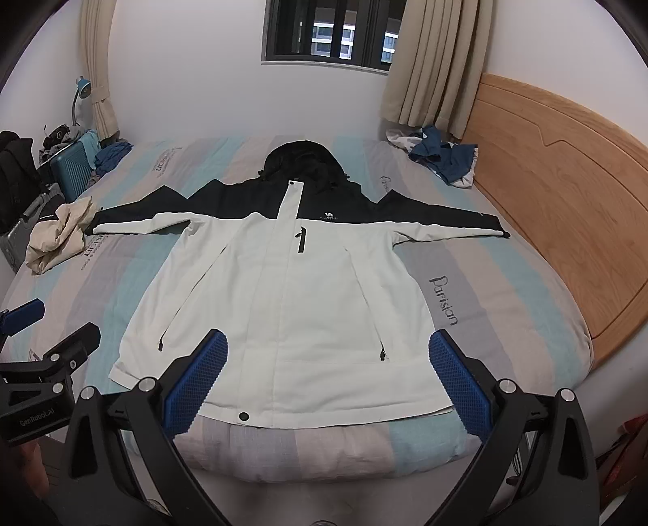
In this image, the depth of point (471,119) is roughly 38.9 inches.
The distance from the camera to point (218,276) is 20.6 inches.
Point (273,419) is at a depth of 13.1 inches.
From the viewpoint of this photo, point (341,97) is 42.1 inches away.
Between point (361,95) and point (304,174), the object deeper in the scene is point (361,95).
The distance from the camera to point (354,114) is 45.0 inches.
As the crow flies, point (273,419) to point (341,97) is 51.7 inches.
